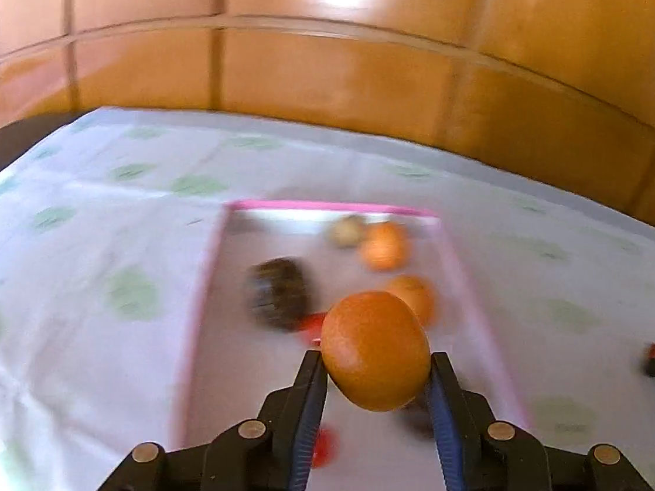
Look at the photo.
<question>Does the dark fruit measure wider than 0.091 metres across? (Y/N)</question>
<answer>N.</answer>
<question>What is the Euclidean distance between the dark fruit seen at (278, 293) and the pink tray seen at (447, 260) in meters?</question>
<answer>0.142</answer>
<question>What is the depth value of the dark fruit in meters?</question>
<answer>0.217</answer>
